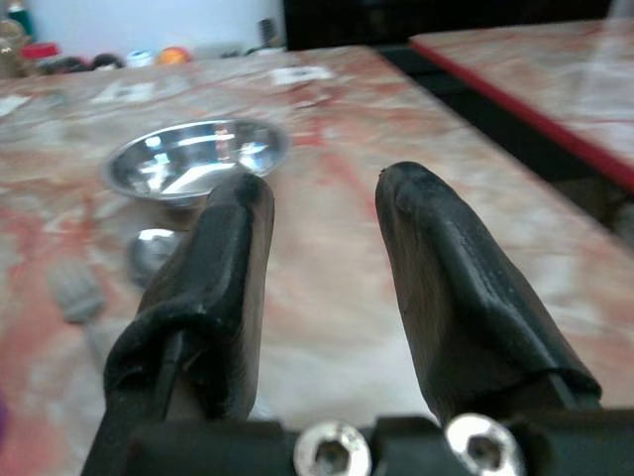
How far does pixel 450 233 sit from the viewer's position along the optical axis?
6.5 centimetres

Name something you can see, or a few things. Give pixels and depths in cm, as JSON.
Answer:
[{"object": "bowl", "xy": [197, 157], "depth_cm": 36.8}]

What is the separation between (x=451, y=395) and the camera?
69 mm

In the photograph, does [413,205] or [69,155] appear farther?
[69,155]

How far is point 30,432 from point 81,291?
0.11 metres

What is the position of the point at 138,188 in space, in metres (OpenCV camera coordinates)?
(-0.156, -0.039, 0.346)

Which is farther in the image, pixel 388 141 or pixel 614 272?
pixel 388 141

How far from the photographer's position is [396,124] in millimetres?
515

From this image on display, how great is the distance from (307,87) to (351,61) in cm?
19.0

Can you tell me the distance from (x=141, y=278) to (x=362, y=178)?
221 millimetres

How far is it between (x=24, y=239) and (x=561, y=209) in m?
0.46

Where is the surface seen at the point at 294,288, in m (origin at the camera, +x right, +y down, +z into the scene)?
(-0.015, 0.036, 0.264)

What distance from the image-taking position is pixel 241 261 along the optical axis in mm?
64

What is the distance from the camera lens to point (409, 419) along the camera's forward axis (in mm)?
61

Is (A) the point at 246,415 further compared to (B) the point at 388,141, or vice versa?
(B) the point at 388,141

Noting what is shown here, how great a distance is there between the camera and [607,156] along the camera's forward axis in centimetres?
38.0

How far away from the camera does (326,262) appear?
0.29m

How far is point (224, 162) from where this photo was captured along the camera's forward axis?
369mm
